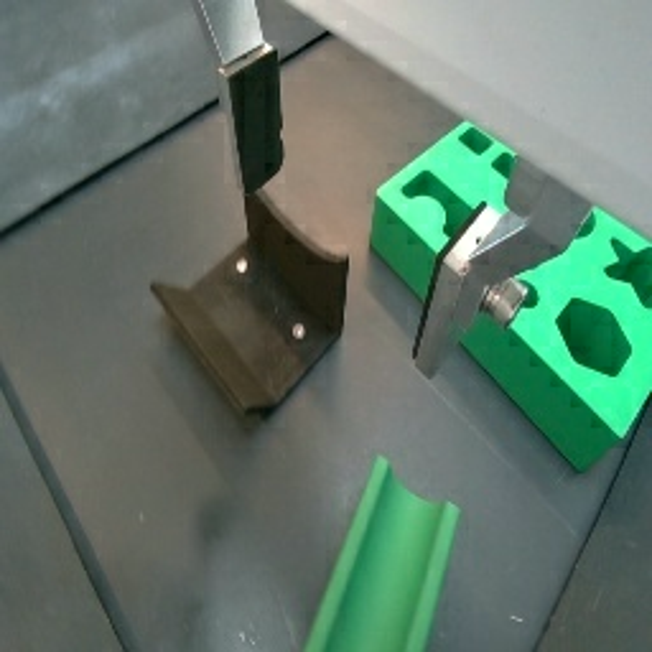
Q1. So how far away from us is the spot at pixel (474, 589) in this picture?
A1. Its depth is about 26.0 centimetres.

Q2. What is the depth value of the spot at pixel (253, 347)?
A2. The camera is 33.0 centimetres from the spot at pixel (253, 347).

Q3. How far is the spot at pixel (401, 342) from me, looking through this camera?
A3. Roughly 34.4 centimetres.

Q4. Estimate the camera's range to the spot at pixel (299, 393).
A4. The depth is 32.0 centimetres.

Q5. Check if the spot at pixel (536, 401) is closer to camera than the spot at pixel (192, 115).
A5. Yes.

Q6. i need the depth for the spot at pixel (334, 243)
A6. 39.3 centimetres.

